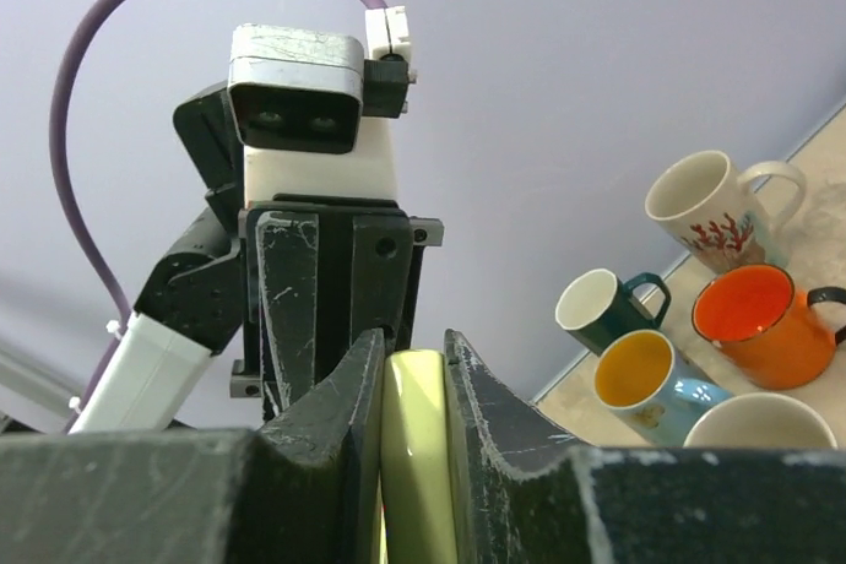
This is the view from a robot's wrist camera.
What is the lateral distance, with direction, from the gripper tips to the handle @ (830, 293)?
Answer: right by 33.0 cm
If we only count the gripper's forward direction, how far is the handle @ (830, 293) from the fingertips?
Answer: 19.8 cm
